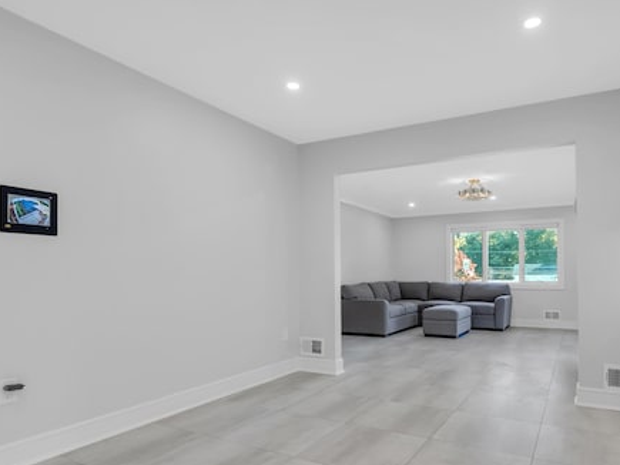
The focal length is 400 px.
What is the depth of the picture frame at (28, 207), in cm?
228.3
